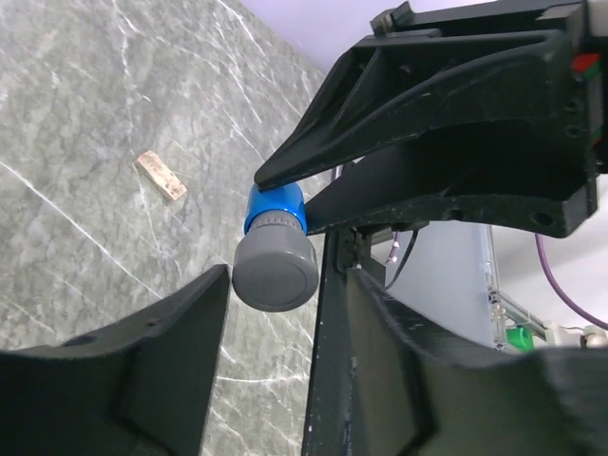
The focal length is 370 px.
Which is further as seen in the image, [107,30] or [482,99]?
[107,30]

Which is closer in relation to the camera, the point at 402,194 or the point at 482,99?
the point at 482,99

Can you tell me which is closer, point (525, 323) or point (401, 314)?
point (401, 314)

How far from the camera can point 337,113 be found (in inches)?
6.80

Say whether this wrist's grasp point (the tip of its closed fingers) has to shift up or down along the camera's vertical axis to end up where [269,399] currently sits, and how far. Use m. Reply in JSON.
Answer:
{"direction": "down", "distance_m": 0.163}

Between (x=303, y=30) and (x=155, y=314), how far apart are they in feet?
2.117

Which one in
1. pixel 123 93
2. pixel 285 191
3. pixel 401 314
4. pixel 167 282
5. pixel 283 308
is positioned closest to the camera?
pixel 401 314

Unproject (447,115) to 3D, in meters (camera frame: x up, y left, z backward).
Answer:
(0.039, -0.050, -0.126)

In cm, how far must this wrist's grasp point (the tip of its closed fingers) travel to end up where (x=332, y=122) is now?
7.3

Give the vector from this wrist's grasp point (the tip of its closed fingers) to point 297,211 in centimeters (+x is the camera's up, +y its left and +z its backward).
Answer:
(2.6, -0.4, -1.3)

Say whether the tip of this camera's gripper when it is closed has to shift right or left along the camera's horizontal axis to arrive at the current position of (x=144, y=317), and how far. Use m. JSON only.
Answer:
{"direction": "left", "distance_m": 0.033}

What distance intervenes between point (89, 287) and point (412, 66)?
0.301 meters

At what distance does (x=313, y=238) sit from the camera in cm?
51.2

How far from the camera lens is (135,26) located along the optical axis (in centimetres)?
42.0

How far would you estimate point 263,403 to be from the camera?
1.277ft

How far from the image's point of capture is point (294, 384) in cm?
42.2

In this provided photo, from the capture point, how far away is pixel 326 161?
15.5cm

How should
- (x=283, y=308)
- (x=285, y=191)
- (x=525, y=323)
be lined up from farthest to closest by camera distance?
(x=525, y=323) > (x=285, y=191) > (x=283, y=308)

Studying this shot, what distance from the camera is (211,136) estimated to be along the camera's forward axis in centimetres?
44.6

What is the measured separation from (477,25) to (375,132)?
0.053 meters

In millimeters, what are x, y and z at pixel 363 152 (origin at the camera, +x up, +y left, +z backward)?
(31, -24, -149)

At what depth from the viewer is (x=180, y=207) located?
0.392 meters

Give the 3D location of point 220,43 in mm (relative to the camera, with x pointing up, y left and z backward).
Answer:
(256, 112, -506)

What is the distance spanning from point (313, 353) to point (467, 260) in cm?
52.0

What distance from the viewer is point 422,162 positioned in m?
0.170

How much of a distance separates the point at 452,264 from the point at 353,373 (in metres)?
0.396

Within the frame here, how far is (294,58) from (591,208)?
56.4cm
